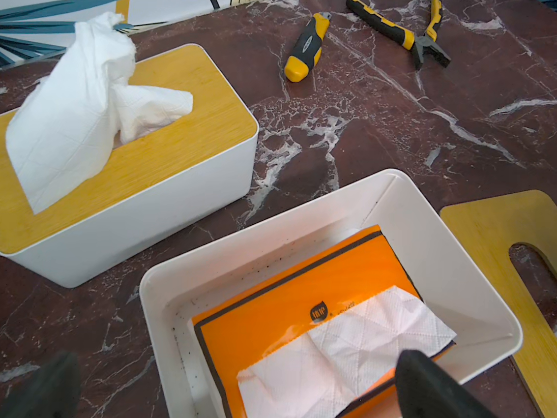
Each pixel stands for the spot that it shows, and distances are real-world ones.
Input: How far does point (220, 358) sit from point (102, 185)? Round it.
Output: About 14 cm.
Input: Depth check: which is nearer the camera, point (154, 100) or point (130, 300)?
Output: Point (154, 100).
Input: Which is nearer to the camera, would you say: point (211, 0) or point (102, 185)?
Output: Point (102, 185).
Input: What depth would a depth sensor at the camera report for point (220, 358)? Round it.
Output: About 21 cm.
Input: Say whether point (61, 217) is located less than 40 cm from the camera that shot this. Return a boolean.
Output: True
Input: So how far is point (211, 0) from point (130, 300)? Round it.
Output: About 45 cm.
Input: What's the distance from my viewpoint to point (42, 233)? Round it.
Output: About 21 cm.
